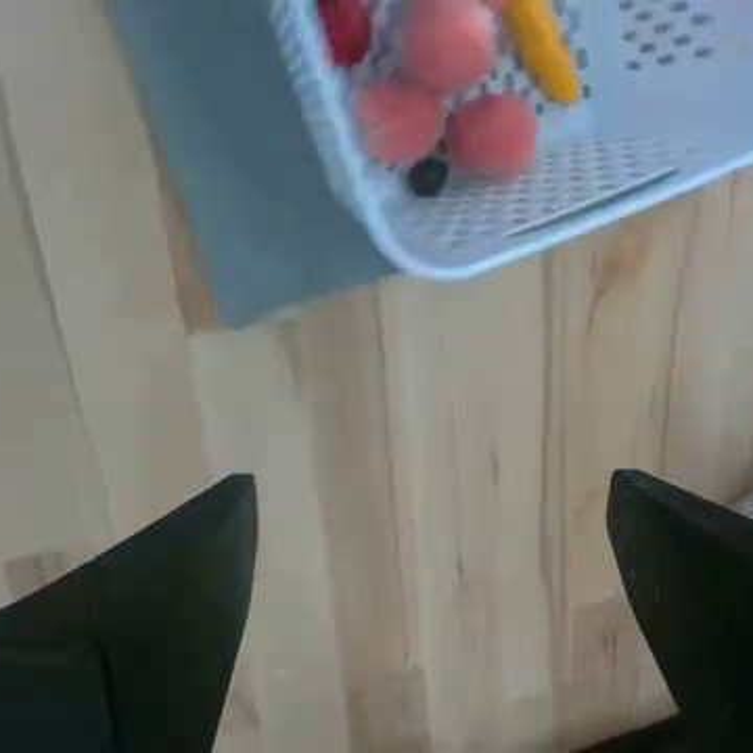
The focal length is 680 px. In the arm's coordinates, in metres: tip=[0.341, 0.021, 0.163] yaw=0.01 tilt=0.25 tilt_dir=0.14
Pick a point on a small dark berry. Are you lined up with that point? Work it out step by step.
Small dark berry: at (425, 178)
Where the gripper would land: (287, 289)
Gap right in the image ≈ 0.053 m
Gap up in the image ≈ 0.042 m
Image right, in the arm's axes = (cos(yaw), sin(yaw)) = (cos(0.01), sin(0.01)) = (1.000, 0.010)
Image up, in the arm's axes = (-sin(yaw), cos(yaw)) = (-0.010, 1.000)
Move = gap right × image right + gap up × image up = 0.053 × (1.000, 0.010) + 0.042 × (-0.010, 1.000) = (0.053, 0.043) m
Target = tip + move = (0.341, 0.021) + (0.053, 0.043) = (0.394, 0.064) m
Length of the move = √(0.053² + 0.043²) = 0.068 m
Lined up (within 0.02 m)? 0.068 ≥ 0.02, so no
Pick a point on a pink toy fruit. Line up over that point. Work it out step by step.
Pink toy fruit: at (490, 132)
Where the gripper would land: (287, 289)
Gap right in the image ≈ 0.072 m
Gap up in the image ≈ 0.058 m
Image right, in the arm's axes = (cos(yaw), sin(yaw)) = (cos(0.01), sin(0.01)) = (1.000, 0.010)
Image up, in the arm's axes = (-sin(yaw), cos(yaw)) = (-0.010, 1.000)
Move = gap right × image right + gap up × image up = 0.072 × (1.000, 0.010) + 0.058 × (-0.010, 1.000) = (0.071, 0.059) m
Target = tip + move = (0.341, 0.021) + (0.071, 0.059) = (0.412, 0.080) m
Length of the move = √(0.071² + 0.059²) = 0.092 m
Lined up before the move (within 0.02 m)? 0.092 ≥ 0.02, so no
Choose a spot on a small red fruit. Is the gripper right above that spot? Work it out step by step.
Small red fruit: at (352, 32)
Where the gripper would land: (287, 289)
Gap right in the image ≈ 0.023 m
Gap up in the image ≈ 0.091 m
Image right, in the arm's axes = (cos(yaw), sin(yaw)) = (cos(0.01), sin(0.01)) = (1.000, 0.010)
Image up, in the arm's axes = (-sin(yaw), cos(yaw)) = (-0.010, 1.000)
Move = gap right × image right + gap up × image up = 0.023 × (1.000, 0.010) + 0.091 × (-0.010, 1.000) = (0.022, 0.091) m
Target = tip + move = (0.341, 0.021) + (0.022, 0.091) = (0.363, 0.112) m
Length of the move = √(0.022² + 0.091²) = 0.094 m
Lined up (within 0.02 m)? 0.094 ≥ 0.02, so no
